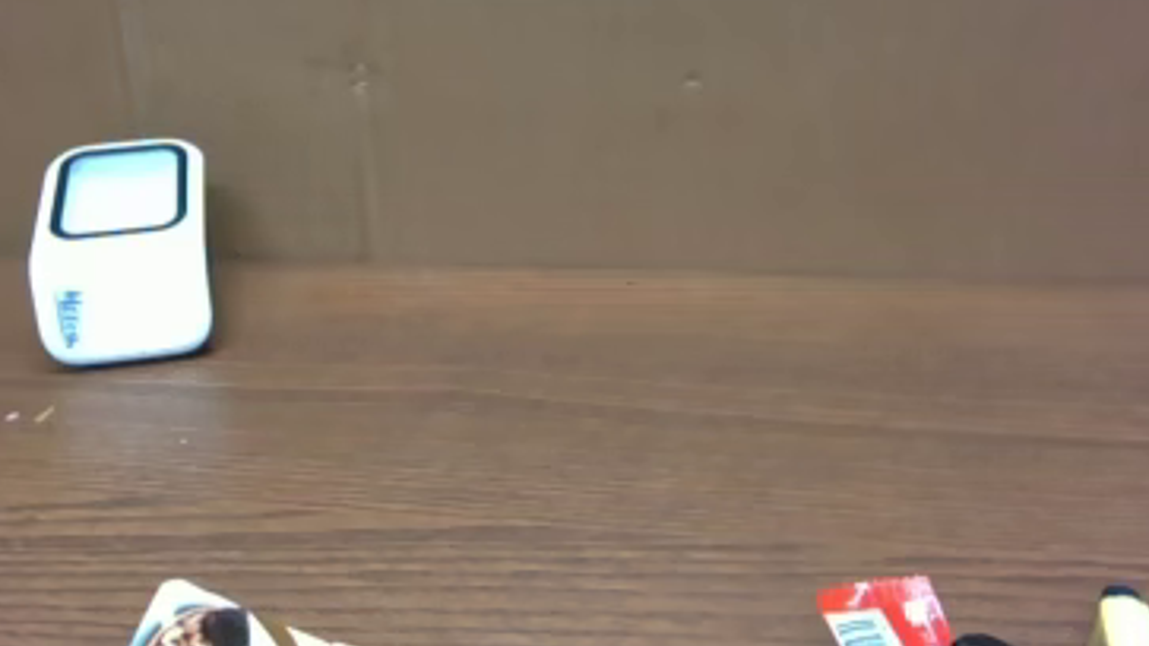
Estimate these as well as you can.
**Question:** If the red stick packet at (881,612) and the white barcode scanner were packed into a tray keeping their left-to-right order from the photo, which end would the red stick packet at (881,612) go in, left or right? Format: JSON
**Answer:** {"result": "right"}

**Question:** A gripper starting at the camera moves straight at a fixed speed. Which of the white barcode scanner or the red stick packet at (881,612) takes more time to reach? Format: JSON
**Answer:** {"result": "the white barcode scanner"}

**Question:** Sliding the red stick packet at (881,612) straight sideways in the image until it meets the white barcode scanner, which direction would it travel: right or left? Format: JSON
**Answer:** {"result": "left"}

